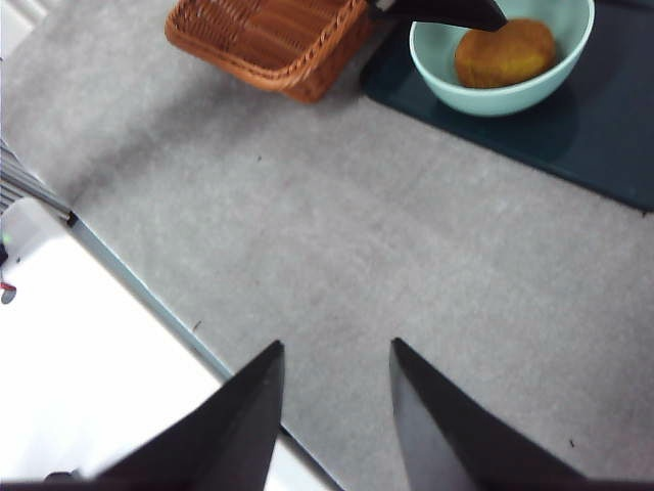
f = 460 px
The distance from the camera to the point at (259, 268) comes out to 377 millimetres.
Weighing the point at (302, 192) against the point at (195, 34) for camera distance, the nearer is the point at (302, 192).
The range from the camera to the point at (136, 382) is 373 millimetres.
The depth of the point at (523, 267) is 307 millimetres.
The distance between the lens and the point at (141, 250) is 430 millimetres.
The point at (147, 380) lies at a distance from the point at (195, 34) of about 335 millimetres.
Measured from the camera, the point at (147, 380) is 371 millimetres away.
